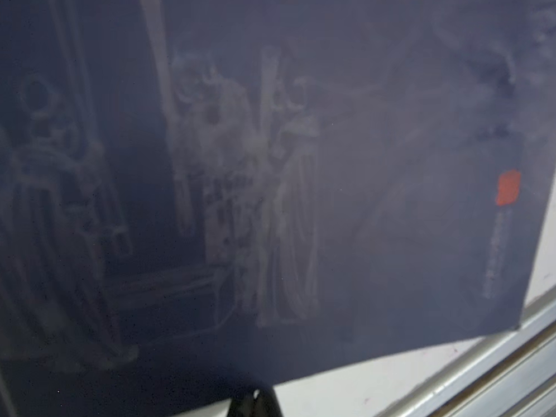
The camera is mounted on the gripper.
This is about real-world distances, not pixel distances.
(1) Pixel (505, 24) is how far from pixel (301, 123)? No need to be exact.
Solution: 5 centimetres
(2) Depth-wise, pixel (520, 207) or pixel (170, 136): which comes first?
Solution: pixel (170, 136)
(3) Check whether pixel (410, 359) lies at a greater depth than pixel (209, 6). Reply YES or NO.
Solution: YES
(4) Roughly how far is pixel (170, 136) from pixel (209, 6) in the actual scene? No need to be exact.
Solution: 2 centimetres
(5) How far is pixel (505, 24) from me, looking through this camera? No need to be exact.
Solution: 8 centimetres
